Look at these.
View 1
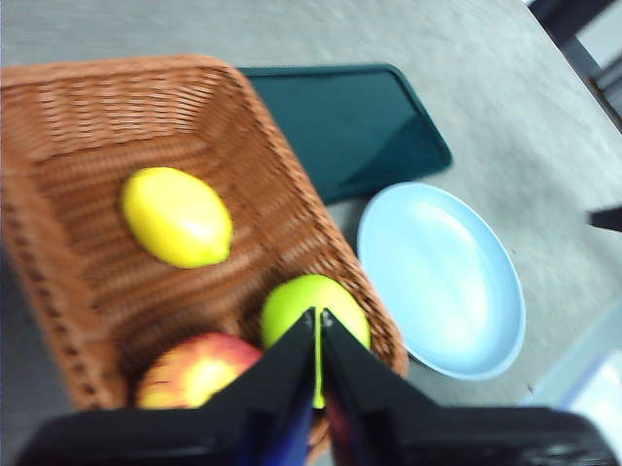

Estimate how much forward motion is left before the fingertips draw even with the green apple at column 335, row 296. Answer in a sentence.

The approach depth from the fingertips to the green apple at column 335, row 296 is about 14.2 centimeters.

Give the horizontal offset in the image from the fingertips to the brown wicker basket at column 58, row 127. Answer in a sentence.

The horizontal offset in the image from the tool tip to the brown wicker basket at column 58, row 127 is 17.9 centimeters to the left.

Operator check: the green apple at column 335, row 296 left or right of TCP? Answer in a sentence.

The side of the gripper that the green apple at column 335, row 296 is on is the right.

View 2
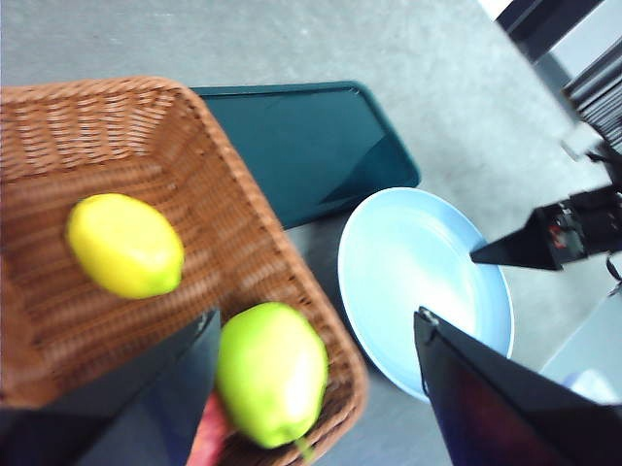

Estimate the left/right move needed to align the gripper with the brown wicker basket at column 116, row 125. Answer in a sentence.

The horizontal offset in the image from the tool tip to the brown wicker basket at column 116, row 125 is 15.6 centimeters to the left.

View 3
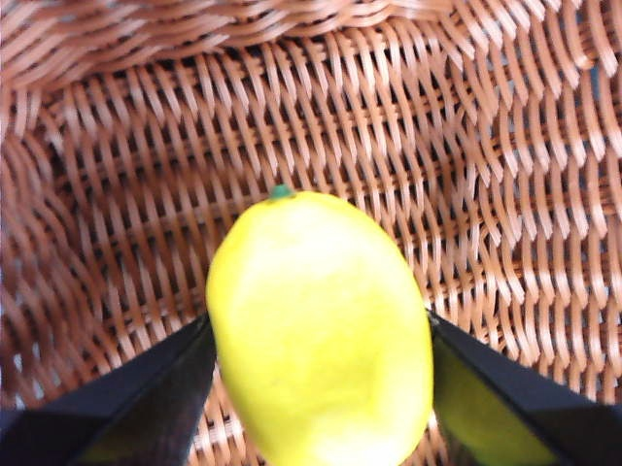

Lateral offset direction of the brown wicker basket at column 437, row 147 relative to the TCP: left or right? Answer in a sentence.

In this image, the brown wicker basket at column 437, row 147 sits on the gripper's right.

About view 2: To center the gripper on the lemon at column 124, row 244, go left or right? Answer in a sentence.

To center on the lemon at column 124, row 244, the arm must translate left.

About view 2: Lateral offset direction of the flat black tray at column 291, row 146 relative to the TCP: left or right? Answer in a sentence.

For alignment with the flat black tray at column 291, row 146, the direction of travel is left.

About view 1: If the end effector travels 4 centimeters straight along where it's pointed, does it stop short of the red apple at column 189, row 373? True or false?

True.

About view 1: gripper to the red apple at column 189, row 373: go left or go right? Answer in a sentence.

To reach the red apple at column 189, row 373, the hand has to go left.

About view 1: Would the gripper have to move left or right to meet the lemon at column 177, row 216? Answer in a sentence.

With the gripper as reference, the lemon at column 177, row 216 sits to the left.

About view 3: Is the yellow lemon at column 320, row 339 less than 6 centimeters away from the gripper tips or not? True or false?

True.

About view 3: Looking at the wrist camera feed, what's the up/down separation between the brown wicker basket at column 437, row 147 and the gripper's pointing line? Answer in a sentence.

The vertical component of the brown wicker basket at column 437, row 147's offset from the gripper axis, in the wrist image, is 4.5 centimeters up.

